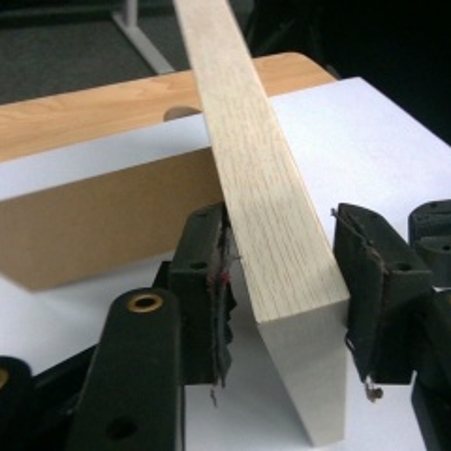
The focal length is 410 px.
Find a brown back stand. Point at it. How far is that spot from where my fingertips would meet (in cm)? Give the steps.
Where the fingertips would meet: at (279, 252), depth ≈ 11.4 cm
Brown back stand: at (94, 226), depth ≈ 26.9 cm
Ahead = object depth - fingertip depth = 26.9 - 11.4 = 15.5 cm
Right of the fingertips ≈ -10.8 cm
Down from the fingertips ≈ -0.7 cm
Total distance = √(ahead² + right² + down²) = √(15.5² + (-10.8)² + (-0.7)²) = 18.9 cm
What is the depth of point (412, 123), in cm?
50.0
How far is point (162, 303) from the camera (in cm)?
7.1
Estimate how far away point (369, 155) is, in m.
0.44
